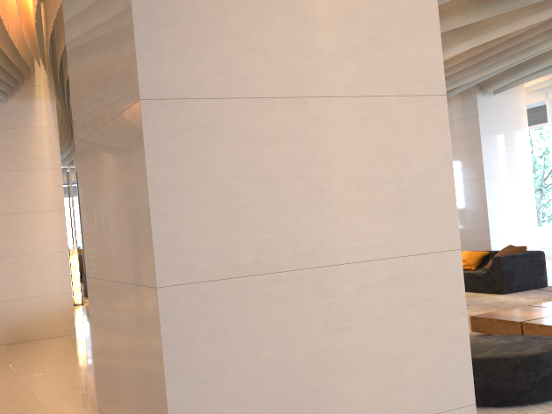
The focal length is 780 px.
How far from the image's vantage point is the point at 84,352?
992cm

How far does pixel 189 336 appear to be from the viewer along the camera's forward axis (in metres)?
2.63

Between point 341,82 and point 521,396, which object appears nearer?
point 341,82

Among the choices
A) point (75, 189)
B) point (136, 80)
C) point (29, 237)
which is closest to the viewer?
point (136, 80)

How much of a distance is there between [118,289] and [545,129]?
15619mm

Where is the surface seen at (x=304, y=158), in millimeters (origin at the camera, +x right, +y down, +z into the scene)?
(106, -178, 2836)

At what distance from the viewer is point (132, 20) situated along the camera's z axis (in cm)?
261

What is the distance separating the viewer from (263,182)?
277 cm

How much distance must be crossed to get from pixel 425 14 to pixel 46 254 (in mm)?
9647

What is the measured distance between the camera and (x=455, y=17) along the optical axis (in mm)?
8860

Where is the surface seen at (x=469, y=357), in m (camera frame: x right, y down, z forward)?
(0.77, 0.60, 3.09)

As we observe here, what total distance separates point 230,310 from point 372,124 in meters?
0.89

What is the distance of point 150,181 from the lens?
260 cm

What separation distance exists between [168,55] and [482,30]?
8118 mm

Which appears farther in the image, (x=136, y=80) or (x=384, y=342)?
(x=384, y=342)

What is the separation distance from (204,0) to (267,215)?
0.78 m

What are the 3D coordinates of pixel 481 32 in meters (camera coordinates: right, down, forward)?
(2.67, -2.28, 9.98)

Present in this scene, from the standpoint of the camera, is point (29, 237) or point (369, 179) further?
point (29, 237)

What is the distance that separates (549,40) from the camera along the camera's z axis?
35.1 feet

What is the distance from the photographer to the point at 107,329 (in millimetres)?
3375

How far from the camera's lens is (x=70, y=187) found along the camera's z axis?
21640mm

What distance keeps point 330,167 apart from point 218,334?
731mm

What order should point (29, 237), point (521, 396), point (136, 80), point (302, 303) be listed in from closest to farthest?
point (136, 80) → point (302, 303) → point (521, 396) → point (29, 237)
